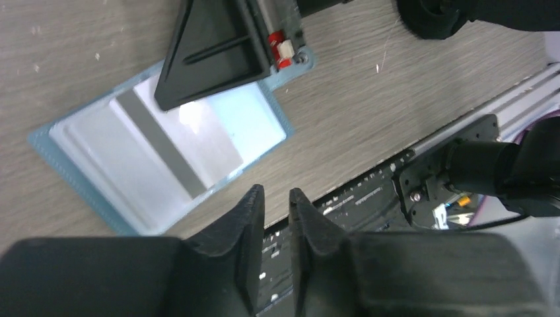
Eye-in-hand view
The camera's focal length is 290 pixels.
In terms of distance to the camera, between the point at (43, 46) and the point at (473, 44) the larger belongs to the point at (473, 44).
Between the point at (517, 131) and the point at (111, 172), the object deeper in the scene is the point at (517, 131).
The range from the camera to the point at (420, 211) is 335 millimetres.
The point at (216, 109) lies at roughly 211 millimetres from the camera.
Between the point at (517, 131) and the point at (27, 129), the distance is 585 millimetres.
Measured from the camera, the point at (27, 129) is 177 millimetres away.
